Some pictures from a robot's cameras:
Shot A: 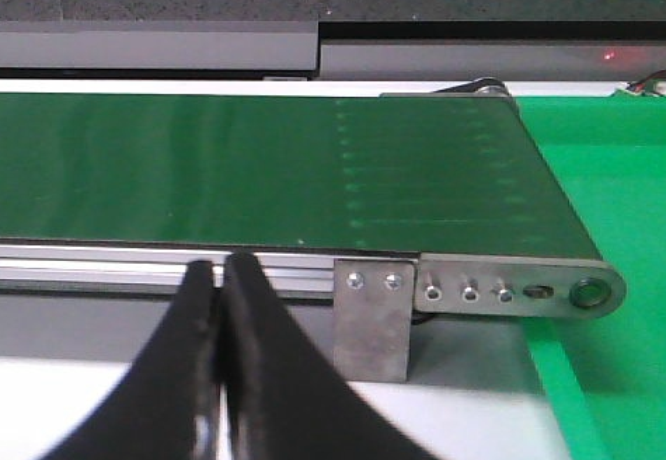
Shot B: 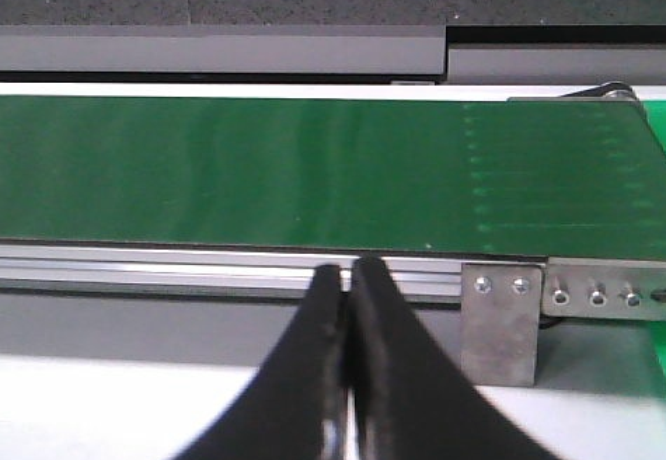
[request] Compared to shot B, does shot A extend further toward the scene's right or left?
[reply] Right.
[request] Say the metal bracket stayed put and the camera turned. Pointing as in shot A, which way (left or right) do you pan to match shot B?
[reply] Left.
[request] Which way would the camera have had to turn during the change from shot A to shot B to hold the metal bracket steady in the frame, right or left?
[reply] Right.
